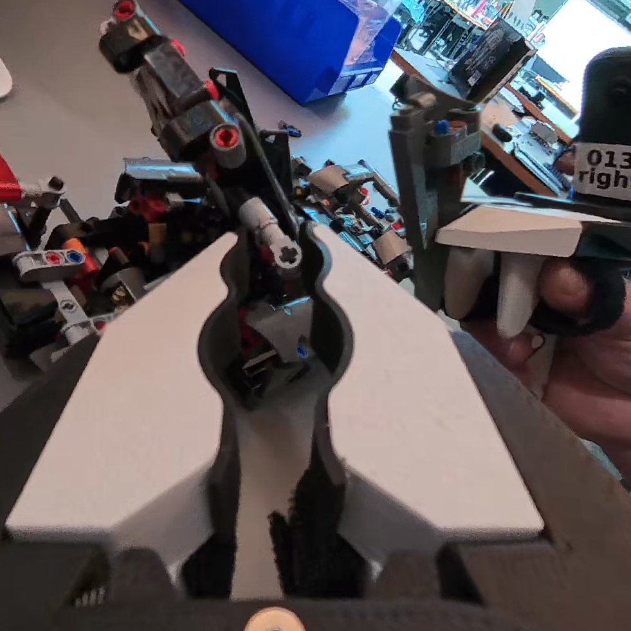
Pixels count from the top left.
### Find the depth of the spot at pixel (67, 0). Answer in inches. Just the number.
14.7

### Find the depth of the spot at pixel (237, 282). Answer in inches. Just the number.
4.6

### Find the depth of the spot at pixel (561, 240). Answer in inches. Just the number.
8.5

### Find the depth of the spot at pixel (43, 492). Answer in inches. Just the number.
2.6

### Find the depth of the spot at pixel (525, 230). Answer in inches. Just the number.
8.2

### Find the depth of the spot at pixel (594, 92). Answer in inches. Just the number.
11.1

